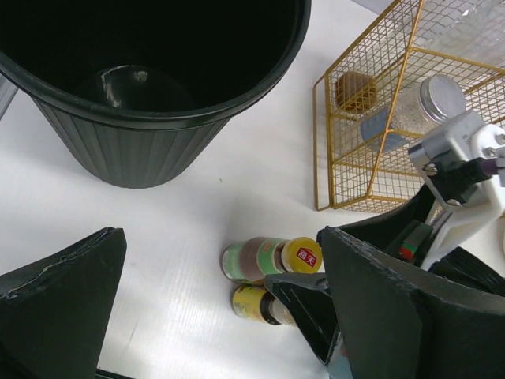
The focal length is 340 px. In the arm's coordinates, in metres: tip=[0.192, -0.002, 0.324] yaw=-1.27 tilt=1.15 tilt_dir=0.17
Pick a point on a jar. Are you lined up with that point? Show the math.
Jar: at (431, 103)
Where the gripper would land if lowered straight down: (160, 266)
Offset right in the image ≈ 0.269 m
Offset up in the image ≈ 0.170 m
Image right, in the arm's axes = (cos(yaw), sin(yaw)) = (cos(-1.27), sin(-1.27)) = (0.296, -0.955)
Image up, in the arm's axes = (-sin(yaw), cos(yaw)) = (0.955, 0.296)
Move = offset right * image right + offset up * image up = 0.269 * (0.296, -0.955) + 0.170 * (0.955, 0.296) = (0.242, -0.207) m
Target = tip + move = (0.192, -0.002) + (0.242, -0.207) = (0.434, -0.209) m
Distance to move = sqrt(0.242^2 + (-0.207)^2) = 0.318 m
Lined up (within 0.02 m)? 0.318 >= 0.02, so no
